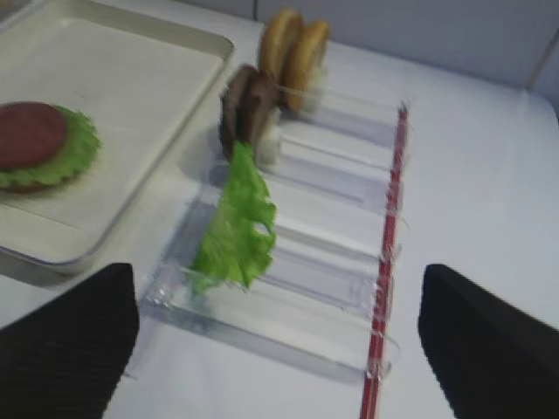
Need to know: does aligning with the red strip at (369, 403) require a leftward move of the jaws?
No.
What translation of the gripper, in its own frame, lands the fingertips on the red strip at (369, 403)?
Right by 6.3 centimetres, down by 17.2 centimetres, forward by 12.8 centimetres.
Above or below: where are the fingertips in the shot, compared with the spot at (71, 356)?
Above.
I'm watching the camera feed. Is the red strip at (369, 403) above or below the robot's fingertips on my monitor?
Below.
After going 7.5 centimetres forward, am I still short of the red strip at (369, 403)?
Yes.
